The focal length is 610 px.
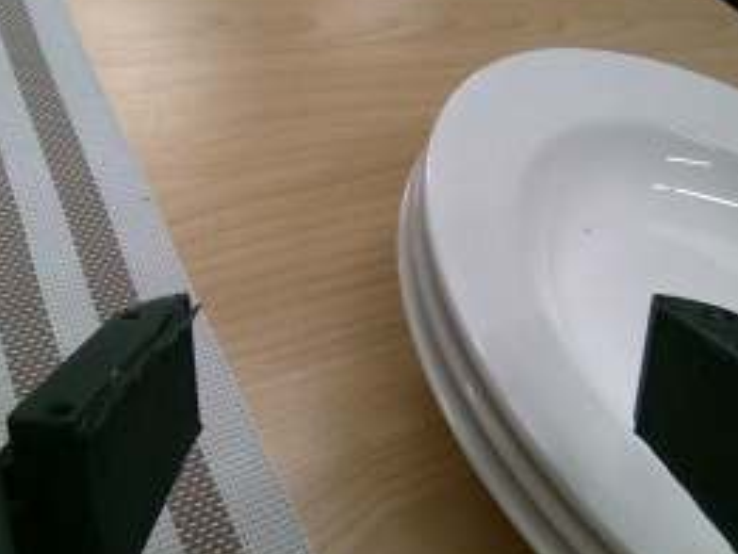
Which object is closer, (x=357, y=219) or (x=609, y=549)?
(x=609, y=549)

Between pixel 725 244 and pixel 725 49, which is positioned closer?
pixel 725 244

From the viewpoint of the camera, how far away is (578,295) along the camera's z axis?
18.6 cm

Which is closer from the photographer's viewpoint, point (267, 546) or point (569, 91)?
point (267, 546)

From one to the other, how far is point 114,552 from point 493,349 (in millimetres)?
79

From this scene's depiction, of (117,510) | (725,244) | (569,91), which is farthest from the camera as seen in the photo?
(725,244)

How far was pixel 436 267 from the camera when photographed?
0.13m

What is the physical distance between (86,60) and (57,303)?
0.351 ft

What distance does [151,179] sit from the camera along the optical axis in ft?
0.63

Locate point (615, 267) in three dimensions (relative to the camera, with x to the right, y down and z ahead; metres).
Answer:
(0.080, -0.003, 0.200)

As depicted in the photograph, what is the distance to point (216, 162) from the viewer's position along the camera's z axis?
20.5 centimetres

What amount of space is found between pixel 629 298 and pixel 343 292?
9.1 cm

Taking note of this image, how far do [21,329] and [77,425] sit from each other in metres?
0.10

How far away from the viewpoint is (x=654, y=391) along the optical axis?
0.306ft

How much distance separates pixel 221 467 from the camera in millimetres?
141

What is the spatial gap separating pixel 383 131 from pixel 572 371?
5.66 inches

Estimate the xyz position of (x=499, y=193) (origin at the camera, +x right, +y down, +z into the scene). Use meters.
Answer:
(0.034, -0.022, 0.161)

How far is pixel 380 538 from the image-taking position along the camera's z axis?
142mm

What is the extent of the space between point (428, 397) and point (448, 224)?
55mm

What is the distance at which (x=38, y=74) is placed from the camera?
20.6cm

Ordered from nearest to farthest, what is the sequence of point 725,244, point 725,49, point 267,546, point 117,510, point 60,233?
point 117,510, point 267,546, point 60,233, point 725,244, point 725,49

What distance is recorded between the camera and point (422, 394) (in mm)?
171

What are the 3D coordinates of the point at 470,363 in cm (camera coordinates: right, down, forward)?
(2.1, 1.8, 12.5)
